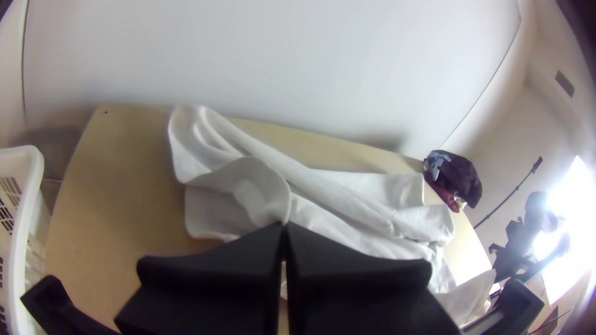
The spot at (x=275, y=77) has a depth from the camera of 47cm.
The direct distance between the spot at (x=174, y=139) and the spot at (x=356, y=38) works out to 47cm.
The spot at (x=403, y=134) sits 82cm from the camera.
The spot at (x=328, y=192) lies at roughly 32cm from the camera.
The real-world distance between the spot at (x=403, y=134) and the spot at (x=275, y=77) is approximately 65cm.
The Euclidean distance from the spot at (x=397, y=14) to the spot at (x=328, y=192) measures 51cm.
